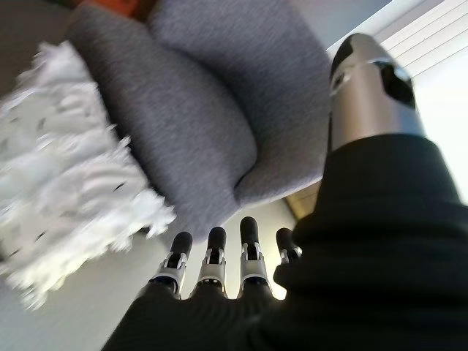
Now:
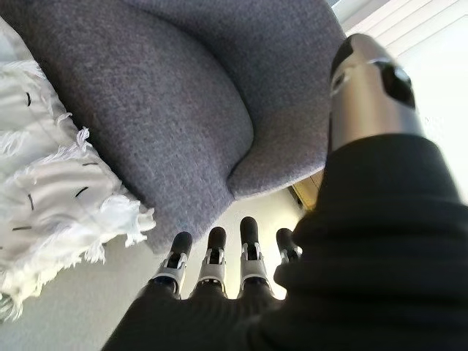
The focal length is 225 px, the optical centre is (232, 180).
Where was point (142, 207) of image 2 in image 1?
[166, 202]
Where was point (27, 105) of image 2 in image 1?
[86, 116]
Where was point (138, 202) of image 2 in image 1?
[163, 198]
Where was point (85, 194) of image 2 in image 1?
[122, 189]
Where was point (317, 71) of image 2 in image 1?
[314, 102]
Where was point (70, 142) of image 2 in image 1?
[115, 146]
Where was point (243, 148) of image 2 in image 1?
[248, 164]
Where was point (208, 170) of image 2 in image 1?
[219, 178]
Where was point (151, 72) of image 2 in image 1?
[177, 97]
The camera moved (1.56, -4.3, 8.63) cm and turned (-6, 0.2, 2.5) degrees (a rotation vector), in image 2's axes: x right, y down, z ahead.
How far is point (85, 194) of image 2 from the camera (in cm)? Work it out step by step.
Same point in image 1: (122, 189)
Lens distortion: small
Without the rotation = (122, 189) rotated by (6, -0.2, -2.5) degrees = (121, 170)
Shift in x = 121 - 85 = 36 px
Pixels from centre = 121 - 232 = -111 px
Depth = (focal length * move right - pixels from centre * move ahead) / shift = (225 * 1.56 - (-111) * 8.63) / 36 = (351 - (-957.93)) / 36 = 1308.93 / 36 = 36.4 cm
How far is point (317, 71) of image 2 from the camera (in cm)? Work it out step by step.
Same point in image 1: (314, 102)
Lens distortion: small
Without the rotation = (314, 102) rotated by (6, -0.2, -2.5) degrees = (313, 71)
Shift in x = 313 - 317 = -4 px, too small to triangulate
Depth: about 75.4 cm
